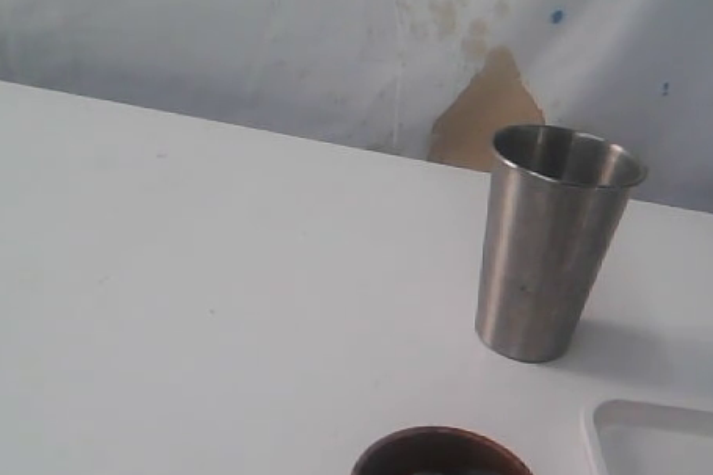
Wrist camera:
**Question:** Is the tumbler over 0.2 metres wide?
**Answer:** no

**Question:** Which horizontal direction does the tumbler take toward the wooden cup in this image, right or left?
**Answer:** left

**Question:** When the tumbler is moved to the wooden cup, is the motion up or down in the image?
**Answer:** down

**Question:** Measured from the camera, is the tumbler closer or farther than the wooden cup?
**Answer:** farther

